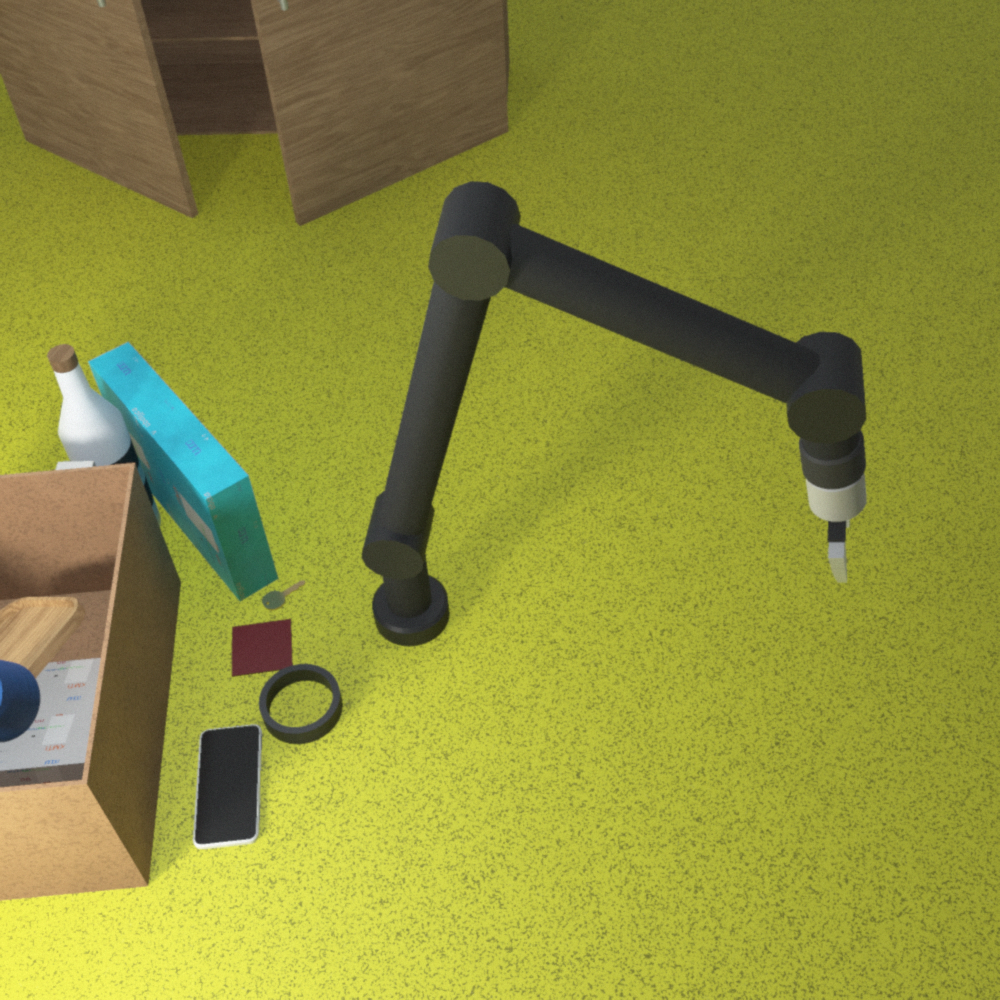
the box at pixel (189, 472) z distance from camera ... 1.4 m
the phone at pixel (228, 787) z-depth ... 1.4 m
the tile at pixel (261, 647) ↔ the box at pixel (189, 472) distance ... 0.2 m
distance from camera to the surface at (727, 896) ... 1.3 m
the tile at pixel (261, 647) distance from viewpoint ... 1.5 m
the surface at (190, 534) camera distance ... 1.6 m
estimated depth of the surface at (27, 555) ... 1.5 m
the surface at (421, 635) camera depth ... 1.5 m
